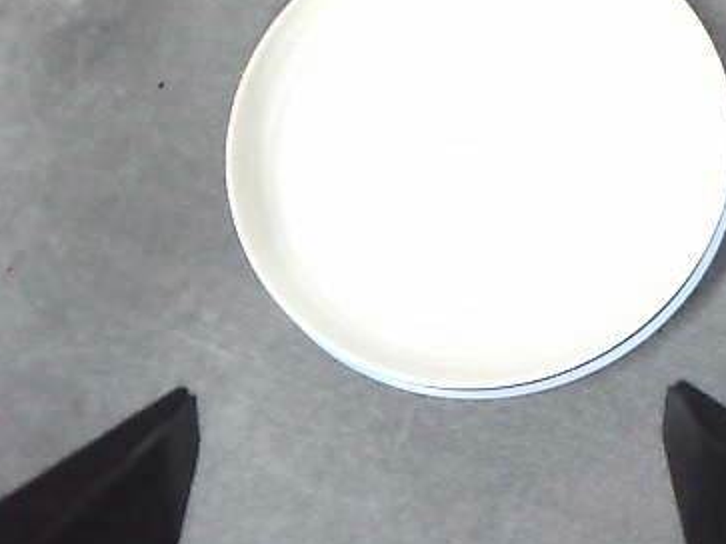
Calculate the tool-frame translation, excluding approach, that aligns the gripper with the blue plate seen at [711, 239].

Move the gripper 10.4 centimetres right and 6.3 centimetres down.

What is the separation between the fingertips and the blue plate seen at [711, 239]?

23.6 centimetres away.

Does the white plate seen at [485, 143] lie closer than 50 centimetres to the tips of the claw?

yes

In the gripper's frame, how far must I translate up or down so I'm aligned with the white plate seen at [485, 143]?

The gripper should go 4.7 centimetres down.

